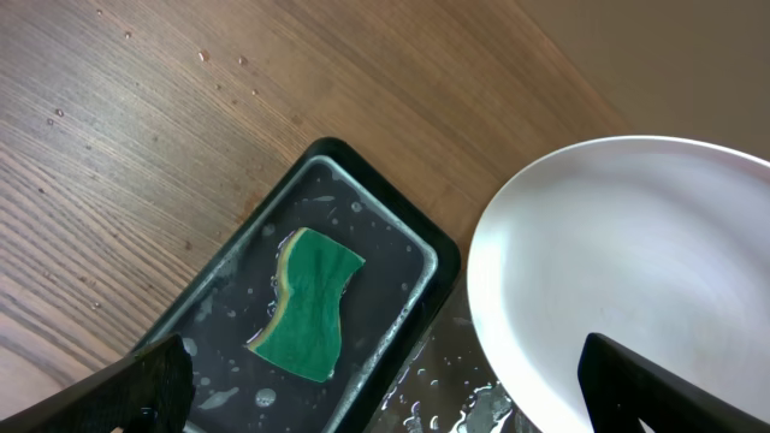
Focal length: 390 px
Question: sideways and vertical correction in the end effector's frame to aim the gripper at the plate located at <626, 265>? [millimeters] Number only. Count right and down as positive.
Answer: 124, 37

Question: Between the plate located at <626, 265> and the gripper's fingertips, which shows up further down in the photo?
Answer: the gripper's fingertips

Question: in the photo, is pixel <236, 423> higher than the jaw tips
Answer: no

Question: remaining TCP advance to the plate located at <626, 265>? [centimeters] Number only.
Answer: 9.7

